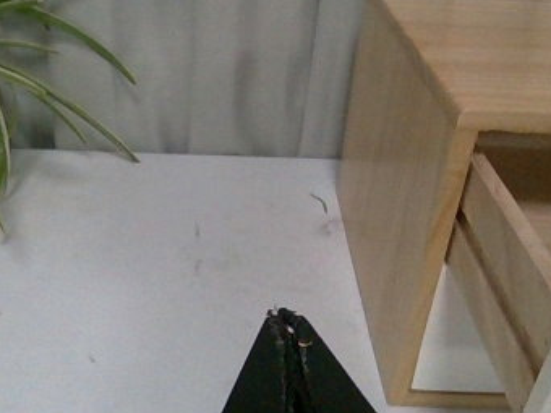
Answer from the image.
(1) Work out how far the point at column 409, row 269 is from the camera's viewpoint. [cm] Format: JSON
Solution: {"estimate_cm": 39}
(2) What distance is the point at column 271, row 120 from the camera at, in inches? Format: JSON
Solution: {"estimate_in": 26}
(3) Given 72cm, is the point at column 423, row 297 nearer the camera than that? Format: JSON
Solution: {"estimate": true}
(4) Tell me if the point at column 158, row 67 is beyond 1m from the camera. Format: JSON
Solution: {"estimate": false}
